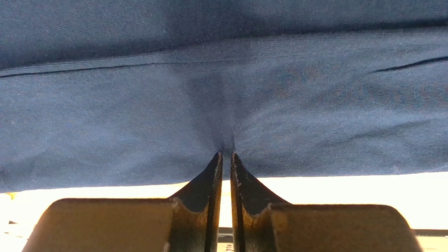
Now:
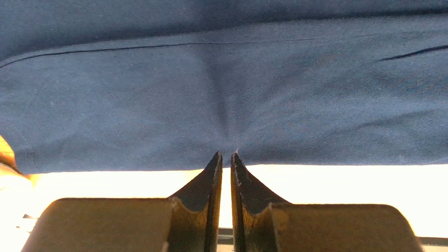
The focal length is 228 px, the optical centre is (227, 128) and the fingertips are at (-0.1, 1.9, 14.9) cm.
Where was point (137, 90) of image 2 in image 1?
[105, 107]
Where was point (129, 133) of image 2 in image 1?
[104, 149]
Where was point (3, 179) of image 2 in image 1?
out of view
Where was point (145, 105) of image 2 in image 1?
[116, 122]
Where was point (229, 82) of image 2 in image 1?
[206, 98]
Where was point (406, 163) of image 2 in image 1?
[400, 173]
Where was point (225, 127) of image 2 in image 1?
[206, 141]
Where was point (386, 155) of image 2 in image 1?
[380, 166]
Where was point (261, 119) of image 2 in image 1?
[245, 133]
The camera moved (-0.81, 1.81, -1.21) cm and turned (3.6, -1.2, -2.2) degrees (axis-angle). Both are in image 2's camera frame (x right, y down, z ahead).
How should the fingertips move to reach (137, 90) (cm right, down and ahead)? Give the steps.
Same point in image 1: (105, 107)
Lens distortion: small
Without the rotation = (105, 107) rotated by (-3.6, 1.2, 2.2) degrees = (112, 117)
Parallax in y = 117 - 90 = 27 px
Pixels from centre = 117 - 128 = -11 px
Depth = (focal length · move down - pixels from centre · move ahead) / parallax = (228 · 1.81 - (-11) · (-1.21)) / 27 = (412.68 - 13.31) / 27 = 399.37 / 27 = 14.8 cm
Right of the camera = (x - centre x) · depth / focal length = (137 - 227) · 14.8 / 228 = -5.8 cm
Down from the camera = (y - centre y) · depth / focal length = (90 - 128) · 14.8 / 228 = -2.5 cm
From the fingertips = (right, down, depth) - fingertips = (-5.8, -2.5, 14.8) - (-0.1, 1.9, 14.9) = (-5.7, -4.4, -0.1) cm
Between the fingers? no
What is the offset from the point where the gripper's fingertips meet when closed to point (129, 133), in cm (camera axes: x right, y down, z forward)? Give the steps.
Same point in image 1: (104, 149)
Lens distortion: small
Without the rotation = (104, 149) rotated by (-3.6, 1.2, 2.2) degrees = (108, 159)
Parallax in y = 159 - 133 = 26 px
Pixels from centre = 159 - 128 = 31 px
Depth = (focal length · move down - pixels from centre · move ahead) / parallax = (228 · 1.81 - 31 · (-1.21)) / 26 = (412.68 - (-37.51)) / 26 = 450.19 / 26 = 17.3 cm
Right of the camera = (x - centre x) · depth / focal length = (129 - 227) · 17.3 / 228 = -7.4 cm
Down from the camera = (y - centre y) · depth / focal length = (133 - 128) · 17.3 / 228 = 0.4 cm
From the fingertips = (right, down, depth) - fingertips = (-7.4, 0.4, 17.3) - (-0.1, 1.9, 14.9) = (-7.3, -1.5, 2.4) cm
Between the fingers? no
